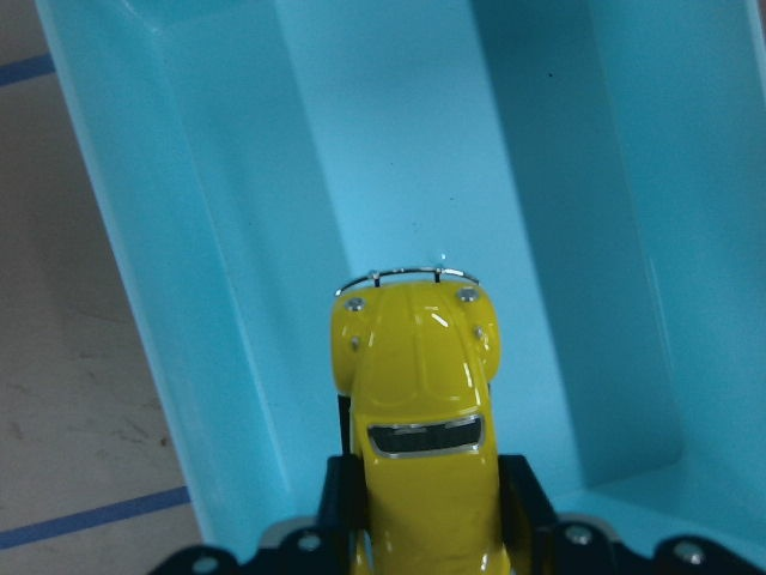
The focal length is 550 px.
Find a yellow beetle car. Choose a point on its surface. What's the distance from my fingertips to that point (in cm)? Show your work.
Where the fingertips would meet: at (427, 491), depth ≈ 16.0 cm
Yellow beetle car: at (415, 342), depth ≈ 15.3 cm
Forward = object depth − fingertip depth = 15.3 − 16.0 = -0.7 cm
Right of the fingertips ≈ -0.4 cm
Down from the fingertips ≈ -4.4 cm
Straight-line distance = √(forward² + right² + down²) = √((-0.7)² + (-0.4)² + (-4.4)²) = 4.5 cm
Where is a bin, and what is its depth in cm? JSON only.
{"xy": [559, 150], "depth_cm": 29.3}
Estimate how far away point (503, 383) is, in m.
0.303
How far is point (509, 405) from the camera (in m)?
0.305
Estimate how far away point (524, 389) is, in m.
0.304
